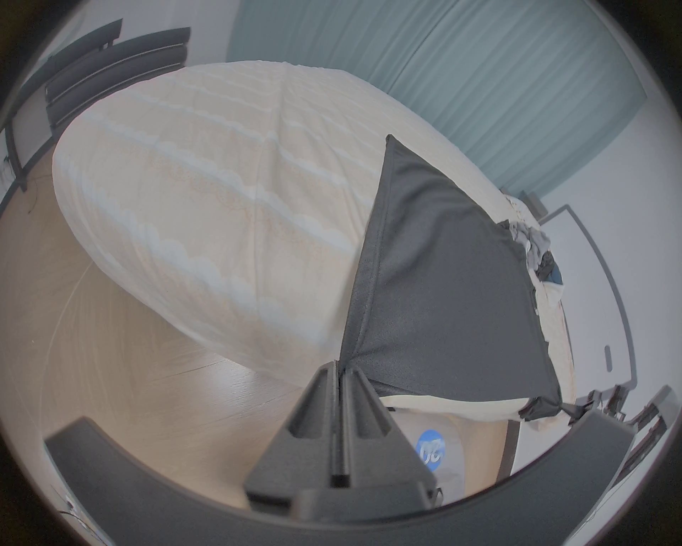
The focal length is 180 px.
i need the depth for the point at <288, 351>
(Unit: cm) 12.6 cm.
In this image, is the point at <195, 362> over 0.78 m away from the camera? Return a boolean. False
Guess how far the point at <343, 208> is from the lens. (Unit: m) 0.174 m.
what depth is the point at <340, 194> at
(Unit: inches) 7.1 in.
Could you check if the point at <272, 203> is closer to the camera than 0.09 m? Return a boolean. False
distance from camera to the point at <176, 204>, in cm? 10.5 cm.
